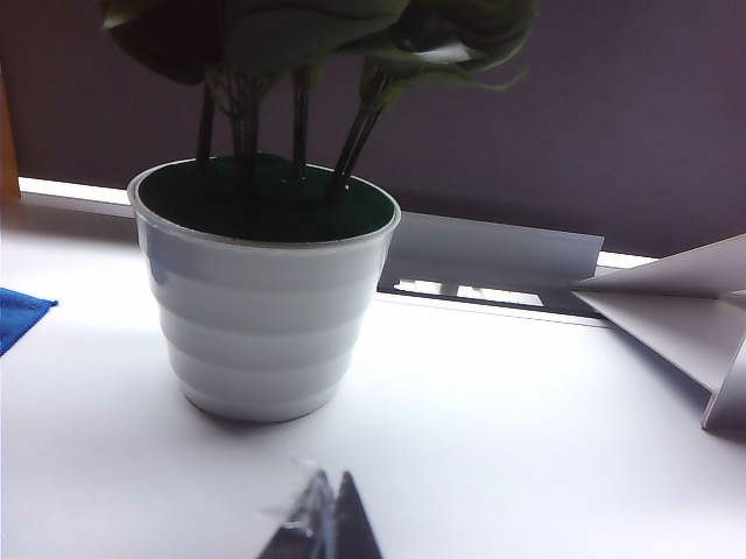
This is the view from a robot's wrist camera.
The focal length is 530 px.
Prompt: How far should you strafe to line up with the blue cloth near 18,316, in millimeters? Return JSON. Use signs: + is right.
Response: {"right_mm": -269}

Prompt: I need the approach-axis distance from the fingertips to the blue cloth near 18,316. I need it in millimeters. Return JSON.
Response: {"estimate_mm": 272}

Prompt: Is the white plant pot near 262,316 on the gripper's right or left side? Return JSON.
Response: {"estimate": "left"}

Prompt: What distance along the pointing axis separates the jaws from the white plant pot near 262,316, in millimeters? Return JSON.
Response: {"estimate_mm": 178}

